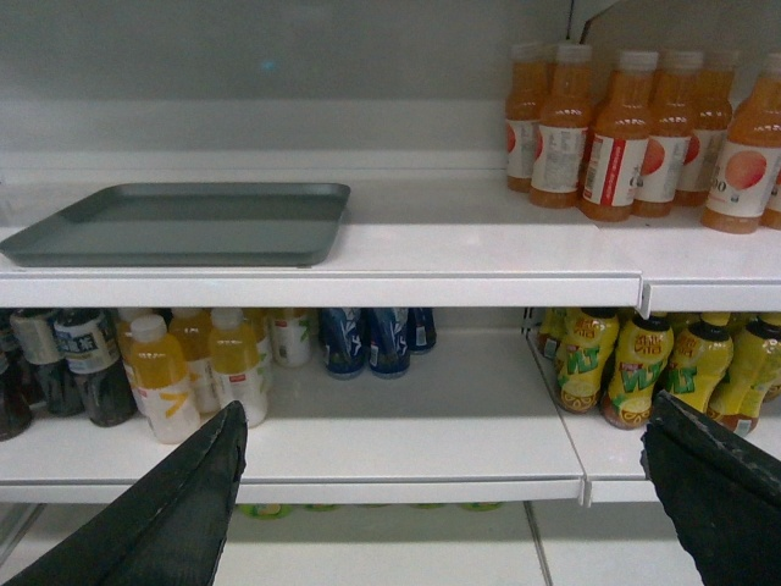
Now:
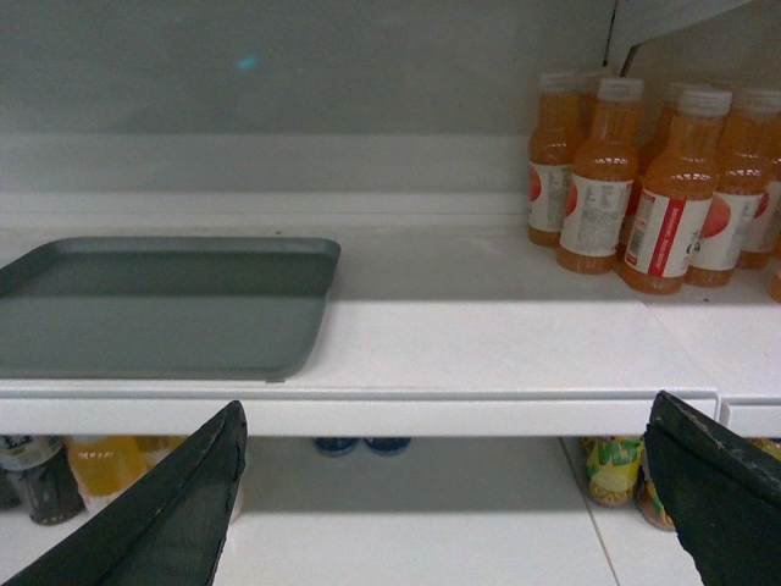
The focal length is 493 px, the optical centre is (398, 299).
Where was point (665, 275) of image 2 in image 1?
[614, 204]
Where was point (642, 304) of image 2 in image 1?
[595, 227]
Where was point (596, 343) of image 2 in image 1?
[553, 248]
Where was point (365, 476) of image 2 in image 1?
[370, 393]
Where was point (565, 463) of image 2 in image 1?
[540, 380]
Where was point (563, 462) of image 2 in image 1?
[538, 379]
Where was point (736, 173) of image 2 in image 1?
[668, 120]
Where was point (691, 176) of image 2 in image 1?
[630, 121]
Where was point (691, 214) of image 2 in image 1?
[631, 151]
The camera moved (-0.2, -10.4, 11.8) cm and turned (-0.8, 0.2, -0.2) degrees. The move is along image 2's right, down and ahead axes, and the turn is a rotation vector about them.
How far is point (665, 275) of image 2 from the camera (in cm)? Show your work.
Match in image 1: (614, 204)
Lens distortion: small
With the camera's turn undone = (614, 204) rotated by (0.8, -0.2, 0.2) degrees = (613, 198)
Shift in y = 198 - 275 = -77 px
Pixels from centre = 198 - 299 = -101 px
Depth = (focal length × move down - pixels from centre × move ahead) / shift = (493 × (-10.4) - (-101) × 11.8) / (-77) = (-5127.2 - (-1191.8)) / (-77) = -3935.4 / (-77) = 51.1 cm
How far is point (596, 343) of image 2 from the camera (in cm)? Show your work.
Match in image 1: (553, 248)
Lens distortion: small
With the camera's turn undone = (553, 248) rotated by (0.8, -0.2, 0.2) degrees = (552, 242)
Shift in y = 242 - 343 = -101 px
Pixels from centre = 242 - 299 = -57 px
Depth = (focal length × move down - pixels from centre × move ahead) / shift = (493 × (-10.4) - (-57) × 11.8) / (-101) = (-5127.2 - (-672.6)) / (-101) = -4454.6 / (-101) = 44.1 cm
